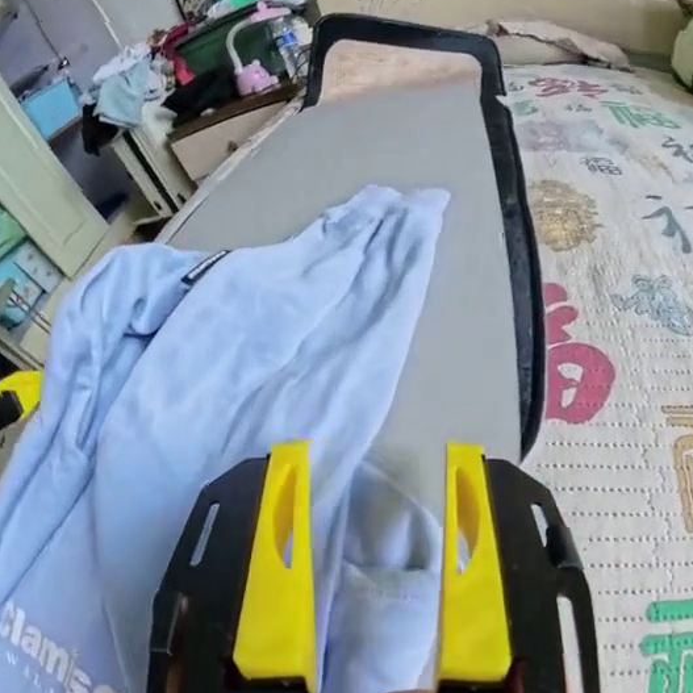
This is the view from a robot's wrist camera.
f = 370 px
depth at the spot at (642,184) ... 35.0 cm
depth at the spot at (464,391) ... 21.9 cm
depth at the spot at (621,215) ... 31.5 cm
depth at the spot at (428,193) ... 39.2 cm
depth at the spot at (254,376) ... 25.9 cm
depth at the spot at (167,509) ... 21.3 cm
